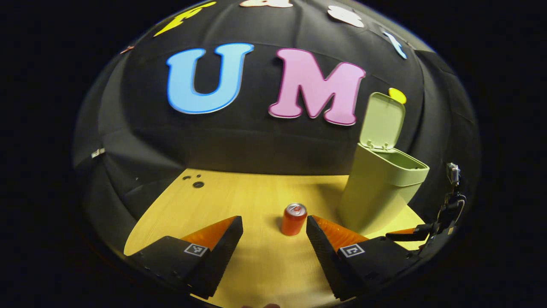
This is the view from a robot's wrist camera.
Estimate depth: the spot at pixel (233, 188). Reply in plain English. Relative to the camera, the spot at pixel (233, 188) sits at a depth of 538 mm.
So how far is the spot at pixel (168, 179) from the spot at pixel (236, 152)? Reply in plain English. The direct distance between the spot at pixel (168, 179) and the spot at pixel (236, 152) works out to 423 mm.
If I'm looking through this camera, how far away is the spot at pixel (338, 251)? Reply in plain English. As far as I can tell, the spot at pixel (338, 251) is 69 mm from the camera.
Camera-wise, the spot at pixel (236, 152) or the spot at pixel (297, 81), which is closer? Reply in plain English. Out of the spot at pixel (236, 152) and the spot at pixel (297, 81), closest to the camera is the spot at pixel (297, 81).
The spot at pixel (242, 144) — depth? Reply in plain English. The range from the camera to the spot at pixel (242, 144) is 545 mm.
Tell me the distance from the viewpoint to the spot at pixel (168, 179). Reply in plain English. From the viewpoint of this photo, the spot at pixel (168, 179) is 554 mm away.
